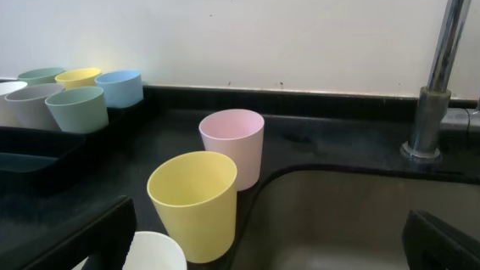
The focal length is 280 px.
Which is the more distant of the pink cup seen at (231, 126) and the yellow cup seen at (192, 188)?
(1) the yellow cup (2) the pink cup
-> (2)
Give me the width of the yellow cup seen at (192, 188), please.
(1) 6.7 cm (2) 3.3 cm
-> (1)
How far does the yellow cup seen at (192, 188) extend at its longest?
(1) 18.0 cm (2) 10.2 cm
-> (2)
